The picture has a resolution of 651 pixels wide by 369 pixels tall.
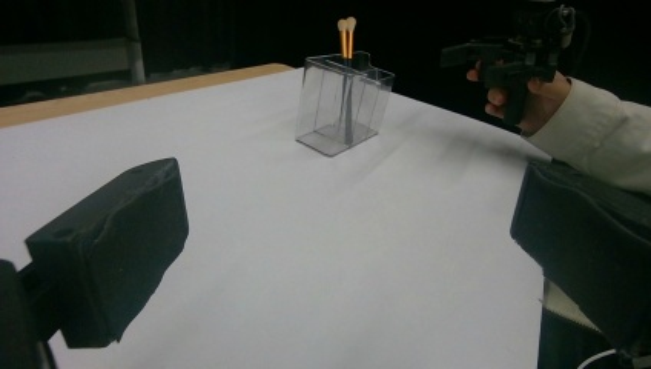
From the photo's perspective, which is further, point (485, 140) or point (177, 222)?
point (485, 140)

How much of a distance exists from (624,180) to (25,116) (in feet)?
2.460

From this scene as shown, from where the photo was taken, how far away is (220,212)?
28.7cm

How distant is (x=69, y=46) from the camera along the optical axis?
148.1 cm

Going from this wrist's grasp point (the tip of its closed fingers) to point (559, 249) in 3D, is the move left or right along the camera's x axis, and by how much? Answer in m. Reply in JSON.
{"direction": "right", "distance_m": 0.048}

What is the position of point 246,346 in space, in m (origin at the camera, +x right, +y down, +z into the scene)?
(-0.046, 0.094, 0.193)

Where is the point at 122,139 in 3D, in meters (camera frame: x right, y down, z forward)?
(-0.221, -0.050, 0.360)

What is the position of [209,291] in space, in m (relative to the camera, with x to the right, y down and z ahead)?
(-0.077, 0.071, 0.220)

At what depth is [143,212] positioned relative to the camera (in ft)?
0.212

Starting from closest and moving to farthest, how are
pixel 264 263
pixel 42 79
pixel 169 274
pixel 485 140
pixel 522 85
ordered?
pixel 169 274 → pixel 264 263 → pixel 522 85 → pixel 485 140 → pixel 42 79

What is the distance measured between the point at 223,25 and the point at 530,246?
9.870ft

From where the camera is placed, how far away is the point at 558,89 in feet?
1.378

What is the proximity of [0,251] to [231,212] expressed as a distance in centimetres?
15.1

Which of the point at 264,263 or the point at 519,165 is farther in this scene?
the point at 519,165

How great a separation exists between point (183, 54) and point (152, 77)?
30.2 cm

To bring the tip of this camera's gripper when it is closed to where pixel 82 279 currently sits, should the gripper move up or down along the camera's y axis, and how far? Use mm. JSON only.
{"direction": "down", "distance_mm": 19}

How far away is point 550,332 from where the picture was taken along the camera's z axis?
9.58 inches

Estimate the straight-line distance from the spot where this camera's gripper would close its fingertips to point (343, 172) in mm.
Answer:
273

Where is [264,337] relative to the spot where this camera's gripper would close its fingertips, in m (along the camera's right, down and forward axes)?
(-0.041, 0.096, 0.092)

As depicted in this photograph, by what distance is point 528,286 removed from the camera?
0.275m

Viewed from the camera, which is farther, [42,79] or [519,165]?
[42,79]

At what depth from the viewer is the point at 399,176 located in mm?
396

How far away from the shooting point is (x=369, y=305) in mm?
233

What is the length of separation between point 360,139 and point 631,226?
1.287ft

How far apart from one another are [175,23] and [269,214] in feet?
8.410

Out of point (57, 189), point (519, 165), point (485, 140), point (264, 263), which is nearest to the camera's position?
point (264, 263)

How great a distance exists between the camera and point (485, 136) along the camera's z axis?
1.832 ft
